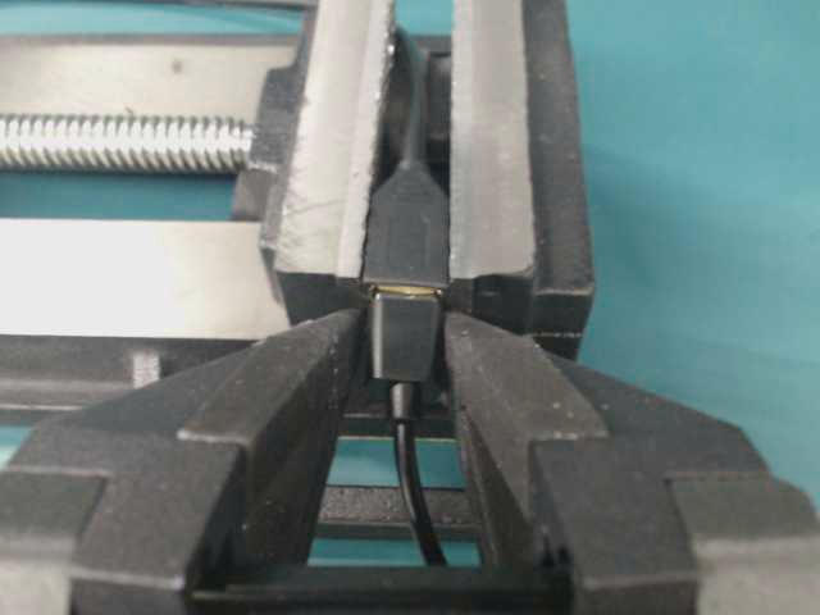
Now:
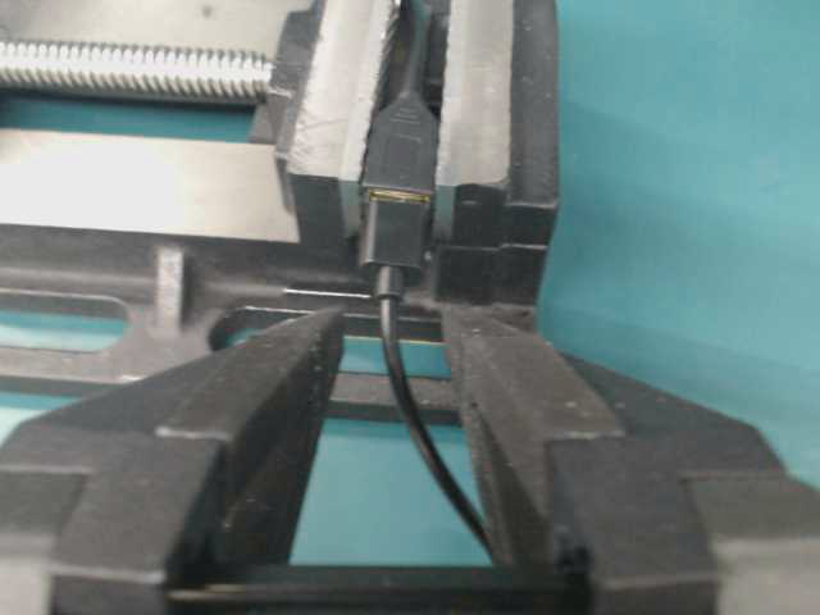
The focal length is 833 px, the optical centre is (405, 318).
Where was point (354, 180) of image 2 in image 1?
[353, 275]
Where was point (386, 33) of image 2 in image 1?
[380, 92]
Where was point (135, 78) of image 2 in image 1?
[95, 153]
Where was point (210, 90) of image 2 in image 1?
[182, 163]
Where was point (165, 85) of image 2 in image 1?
[131, 159]
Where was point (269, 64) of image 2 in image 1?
[249, 132]
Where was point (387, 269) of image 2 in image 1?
[400, 387]
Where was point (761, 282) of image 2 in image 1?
[817, 347]
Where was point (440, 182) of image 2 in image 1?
[455, 274]
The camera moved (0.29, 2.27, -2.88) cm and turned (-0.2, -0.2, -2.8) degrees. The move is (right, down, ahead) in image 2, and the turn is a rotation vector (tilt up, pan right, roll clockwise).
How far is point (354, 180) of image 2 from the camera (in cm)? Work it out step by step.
Match in image 1: (353, 275)
Lens distortion: small
Corrected for the turn = (353, 275) rotated by (0.2, 0.2, 2.8) degrees = (358, 270)
Parallax in y = 270 - 180 = 90 px
Pixels from centre = 270 - 318 = -48 px
Depth = (focal length * move down - pixels from centre * move ahead) / parallax = (833 * 2.27 - (-48) * (-2.88)) / 90 = (1890.91 - 138.24) / 90 = 1752.67 / 90 = 19.5 cm
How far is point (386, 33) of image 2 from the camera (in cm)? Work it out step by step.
Match in image 1: (380, 92)
Lens distortion: small
Corrected for the turn = (380, 92) rotated by (0.2, 0.2, 2.8) degrees = (394, 88)
Parallax in y = 88 - 33 = 55 px
Pixels from centre = 88 - 318 = -230 px
Depth = (focal length * move down - pixels from centre * move ahead) / parallax = (833 * 2.27 - (-230) * (-2.88)) / 55 = (1890.91 - 662.4) / 55 = 1228.51 / 55 = 22.3 cm
